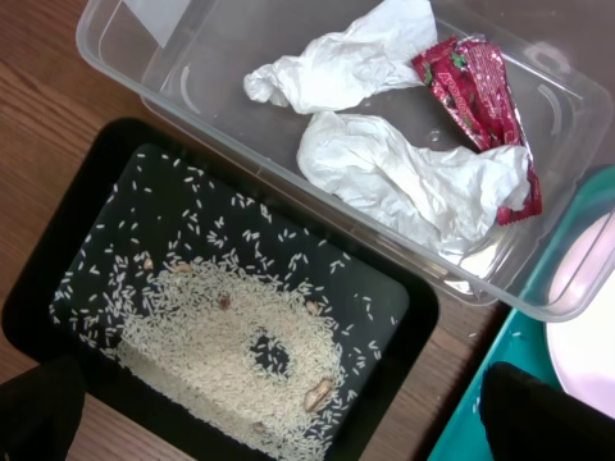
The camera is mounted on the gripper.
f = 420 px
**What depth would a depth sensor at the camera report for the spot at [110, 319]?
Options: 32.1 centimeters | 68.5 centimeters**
32.1 centimeters

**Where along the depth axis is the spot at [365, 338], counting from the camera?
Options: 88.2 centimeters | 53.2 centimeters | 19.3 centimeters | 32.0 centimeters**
32.0 centimeters

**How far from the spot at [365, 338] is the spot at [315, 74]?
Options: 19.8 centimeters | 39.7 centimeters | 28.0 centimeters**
19.8 centimeters

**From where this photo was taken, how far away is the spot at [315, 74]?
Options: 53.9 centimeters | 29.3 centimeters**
29.3 centimeters

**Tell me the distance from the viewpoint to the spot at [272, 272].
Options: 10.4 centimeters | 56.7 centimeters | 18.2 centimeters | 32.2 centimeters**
32.2 centimeters

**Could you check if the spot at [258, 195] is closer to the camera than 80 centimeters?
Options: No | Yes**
Yes

